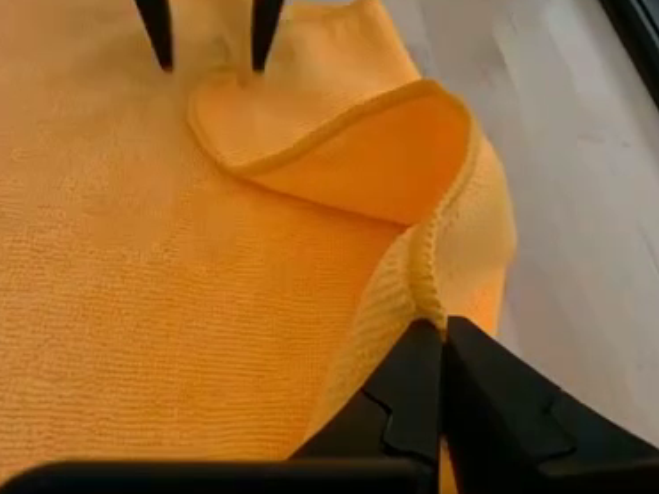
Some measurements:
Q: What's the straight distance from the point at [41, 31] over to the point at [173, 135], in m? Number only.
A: 0.067
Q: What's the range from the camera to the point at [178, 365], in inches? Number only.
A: 6.9
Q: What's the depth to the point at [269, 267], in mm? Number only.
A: 202
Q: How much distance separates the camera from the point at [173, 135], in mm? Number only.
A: 220
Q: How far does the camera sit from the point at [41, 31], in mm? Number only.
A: 228
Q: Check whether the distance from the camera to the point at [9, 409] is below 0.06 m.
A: Nope
